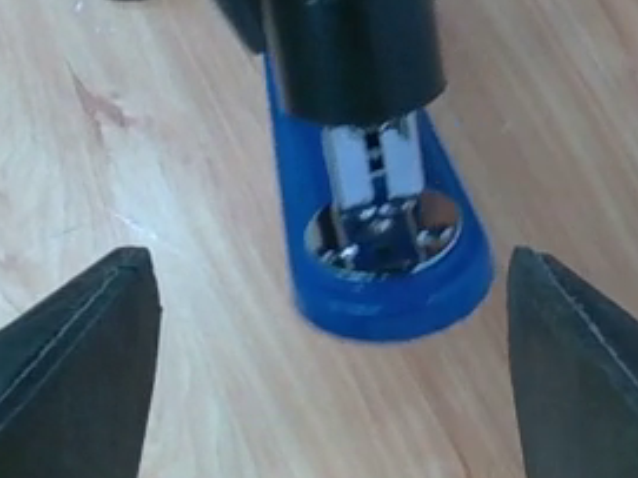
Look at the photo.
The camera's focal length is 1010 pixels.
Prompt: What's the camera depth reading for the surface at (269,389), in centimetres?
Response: 28.9 cm

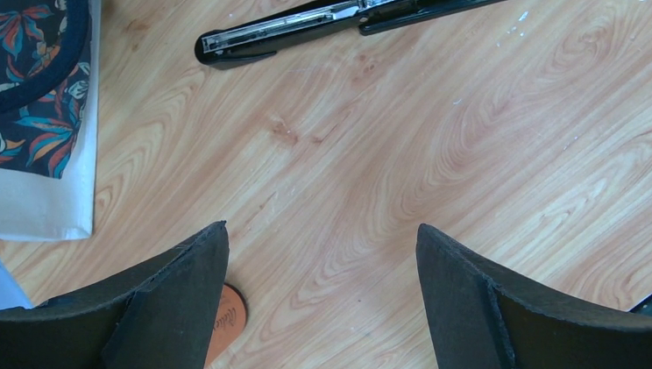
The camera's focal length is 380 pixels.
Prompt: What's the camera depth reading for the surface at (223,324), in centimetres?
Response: 32.1 cm

